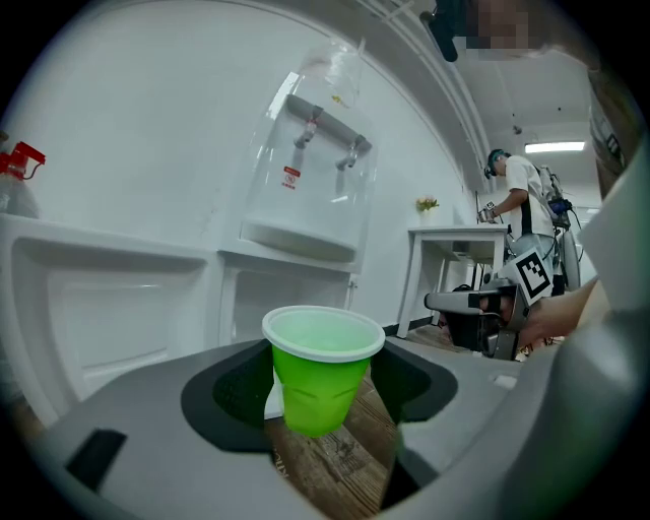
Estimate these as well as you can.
In this picture, how far from the camera is the surface at [406, 138]? (in cm)

99.5 cm

In this picture, how far from the camera is the cup at pixel [322, 368]? (in cm)

7.2 cm

In this picture, how far from the camera is the surface at [381, 283]? (in cm)

85.5 cm

In this picture, how far from the camera is the surface at [398, 347]? (in cm)

8.0 cm

In this picture, how far from the camera is the surface at [238, 333]? (in cm)

26.1 cm

